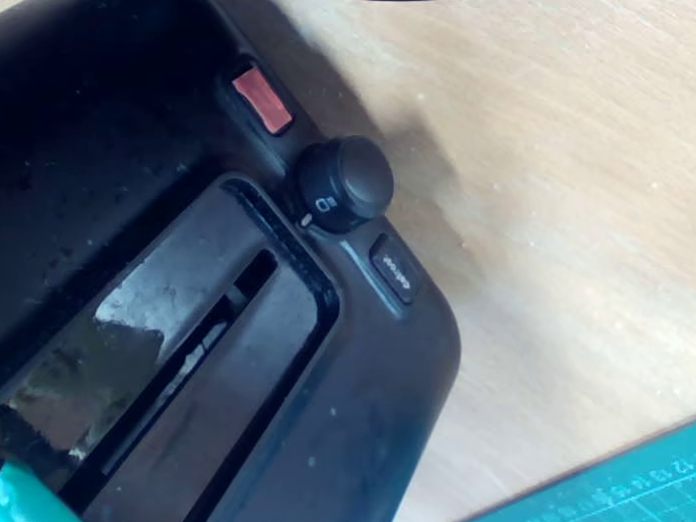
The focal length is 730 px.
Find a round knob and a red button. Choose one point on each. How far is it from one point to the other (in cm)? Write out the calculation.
Round knob: pixel (346, 184), depth ≈ 27.3 cm
Red button: pixel (260, 99), depth ≈ 28.1 cm
Gap in the image plane ≈ 4.7 cm
Depth gap = 28.1 - 27.3 = 0.8 cm
Straight-line distance = √(gap in the image plane² + depth gap²) = √(4.7² + 0.8²) = 4.8 cm
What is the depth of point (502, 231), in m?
0.338
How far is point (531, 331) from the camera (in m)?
0.363
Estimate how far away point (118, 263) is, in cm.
21.9
